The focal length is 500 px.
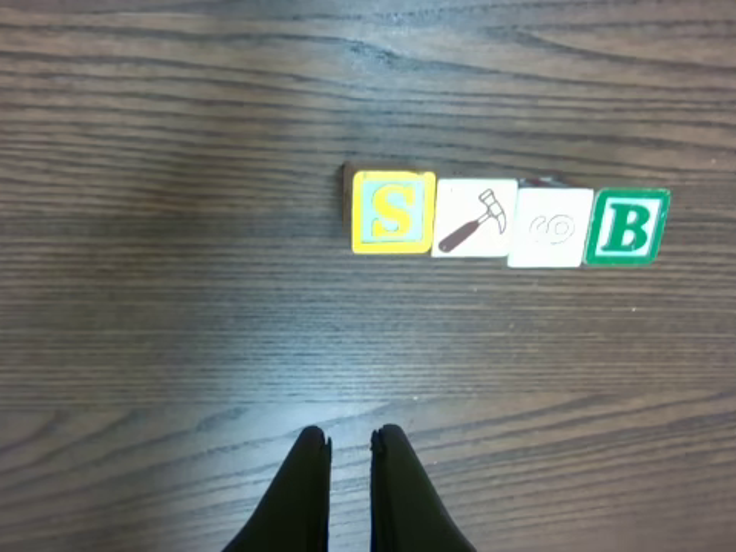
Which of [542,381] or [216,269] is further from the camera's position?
[542,381]

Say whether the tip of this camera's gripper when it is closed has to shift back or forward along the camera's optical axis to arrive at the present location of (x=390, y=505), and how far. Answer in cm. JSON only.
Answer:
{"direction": "back", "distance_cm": 2.9}

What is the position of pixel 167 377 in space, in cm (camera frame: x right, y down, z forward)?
(-8.9, 4.6, 21.8)

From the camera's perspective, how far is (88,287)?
0.655 ft

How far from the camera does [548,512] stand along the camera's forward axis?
0.907 feet

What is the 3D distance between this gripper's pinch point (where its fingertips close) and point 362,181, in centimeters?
10.1

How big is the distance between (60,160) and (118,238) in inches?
1.40

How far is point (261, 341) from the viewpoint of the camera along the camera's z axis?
21.8 centimetres

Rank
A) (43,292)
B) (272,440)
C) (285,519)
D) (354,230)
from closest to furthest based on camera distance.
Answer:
(285,519), (354,230), (43,292), (272,440)

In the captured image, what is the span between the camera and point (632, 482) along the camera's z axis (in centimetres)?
27.7

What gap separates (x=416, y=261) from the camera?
8.52 inches

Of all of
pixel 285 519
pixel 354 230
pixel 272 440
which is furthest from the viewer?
pixel 272 440

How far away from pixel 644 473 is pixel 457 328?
5.72 inches

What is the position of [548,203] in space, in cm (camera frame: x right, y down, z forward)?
(6.5, -2.6, 18.4)

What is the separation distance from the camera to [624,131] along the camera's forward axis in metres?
0.211

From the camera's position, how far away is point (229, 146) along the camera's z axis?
190mm

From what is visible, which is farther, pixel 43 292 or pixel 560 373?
pixel 560 373

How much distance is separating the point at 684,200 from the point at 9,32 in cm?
27.6

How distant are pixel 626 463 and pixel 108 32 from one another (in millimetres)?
314

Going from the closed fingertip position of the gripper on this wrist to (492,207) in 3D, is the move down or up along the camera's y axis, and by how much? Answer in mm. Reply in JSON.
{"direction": "up", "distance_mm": 58}

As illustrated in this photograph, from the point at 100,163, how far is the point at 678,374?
284mm

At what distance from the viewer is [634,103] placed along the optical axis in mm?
207

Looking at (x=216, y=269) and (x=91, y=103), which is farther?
(x=216, y=269)

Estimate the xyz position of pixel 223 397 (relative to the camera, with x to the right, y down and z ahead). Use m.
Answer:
(-0.066, 0.056, 0.225)

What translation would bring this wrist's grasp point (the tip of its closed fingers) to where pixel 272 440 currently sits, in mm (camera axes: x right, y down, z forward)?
(-40, 45, 142)

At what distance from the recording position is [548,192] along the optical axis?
0.601 ft

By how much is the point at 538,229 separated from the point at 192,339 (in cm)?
14.9
